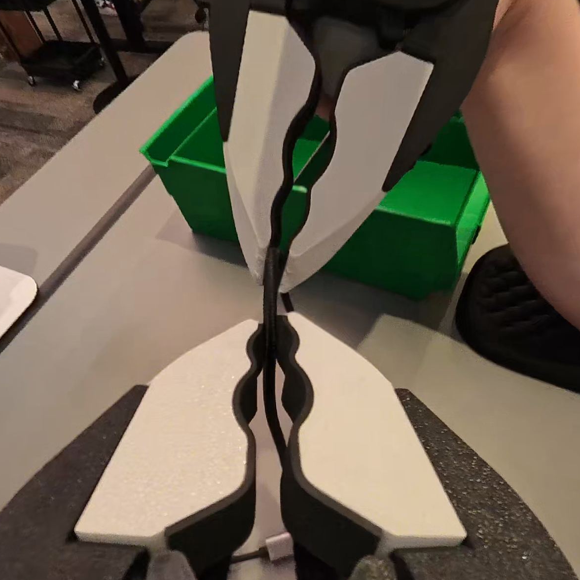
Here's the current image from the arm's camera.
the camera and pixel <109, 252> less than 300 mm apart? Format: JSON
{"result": false}

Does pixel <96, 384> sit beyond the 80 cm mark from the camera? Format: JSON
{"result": false}

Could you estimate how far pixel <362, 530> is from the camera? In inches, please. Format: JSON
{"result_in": 2.3}

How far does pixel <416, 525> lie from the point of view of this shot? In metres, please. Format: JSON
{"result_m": 0.061}

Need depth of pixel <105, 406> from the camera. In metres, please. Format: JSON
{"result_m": 0.331}

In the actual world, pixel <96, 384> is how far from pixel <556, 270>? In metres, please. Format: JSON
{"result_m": 0.371}

